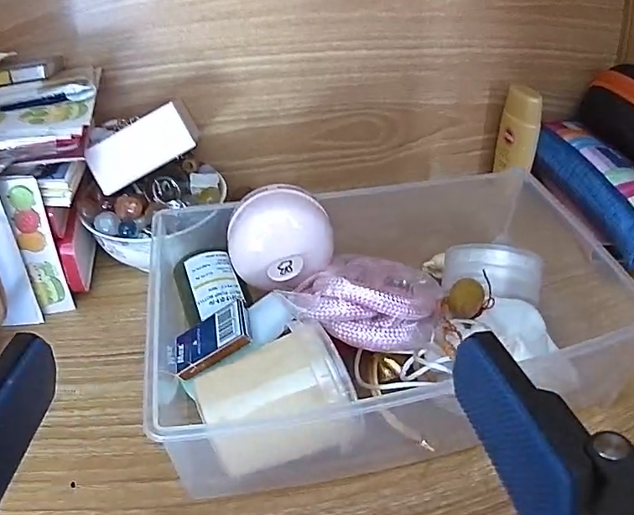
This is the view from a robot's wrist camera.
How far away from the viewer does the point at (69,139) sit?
10.2in
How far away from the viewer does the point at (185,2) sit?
12.9in
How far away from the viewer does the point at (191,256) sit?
11.7in
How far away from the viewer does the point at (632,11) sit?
15.7in
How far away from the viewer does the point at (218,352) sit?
9.8in
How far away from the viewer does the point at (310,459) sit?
8.8in
